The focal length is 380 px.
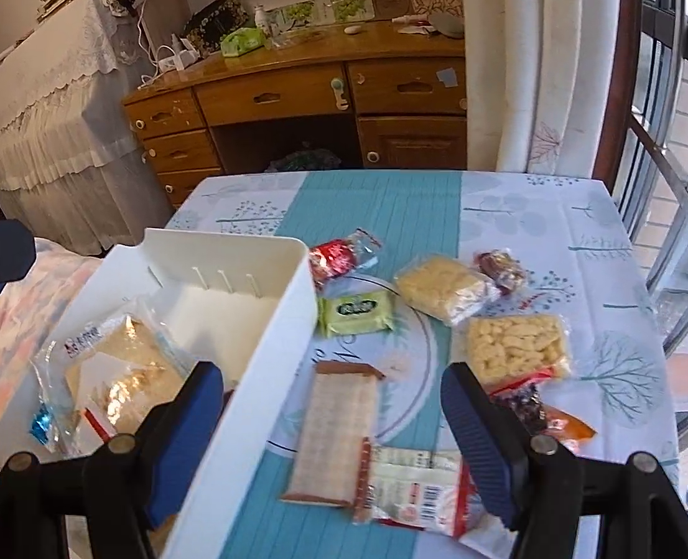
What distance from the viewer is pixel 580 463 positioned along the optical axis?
0.065m

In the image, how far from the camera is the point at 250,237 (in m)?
0.344

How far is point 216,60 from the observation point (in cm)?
107.3

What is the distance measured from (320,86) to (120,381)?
0.871 meters

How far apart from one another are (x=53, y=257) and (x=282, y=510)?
0.942 meters

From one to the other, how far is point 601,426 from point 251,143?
1.361 metres

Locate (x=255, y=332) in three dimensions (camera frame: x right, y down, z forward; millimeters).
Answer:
(-89, 54, 378)

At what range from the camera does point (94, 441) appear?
23.4cm

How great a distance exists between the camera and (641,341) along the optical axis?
0.283 meters

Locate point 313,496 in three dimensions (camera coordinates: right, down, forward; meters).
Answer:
(-0.022, 0.162, 0.250)

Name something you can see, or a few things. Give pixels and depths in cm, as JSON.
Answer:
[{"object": "red-and-white packet", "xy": [410, 490], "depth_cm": 23.7}, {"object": "white bin", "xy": [267, 336], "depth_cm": 26.3}, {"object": "red candy", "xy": [333, 258], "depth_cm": 39.1}, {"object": "cracker pack", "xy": [119, 367], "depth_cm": 28.8}, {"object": "long wafer pack", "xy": [333, 441], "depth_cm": 27.6}, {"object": "green packet", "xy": [355, 310], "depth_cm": 35.8}]

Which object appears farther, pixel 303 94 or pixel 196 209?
pixel 303 94

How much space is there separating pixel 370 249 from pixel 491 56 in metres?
0.296

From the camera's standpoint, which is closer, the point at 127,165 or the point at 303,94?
the point at 303,94

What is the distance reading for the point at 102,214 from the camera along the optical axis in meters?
1.406

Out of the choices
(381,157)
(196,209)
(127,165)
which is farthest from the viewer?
(127,165)

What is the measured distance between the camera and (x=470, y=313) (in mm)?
311

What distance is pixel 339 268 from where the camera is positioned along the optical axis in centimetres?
39.0
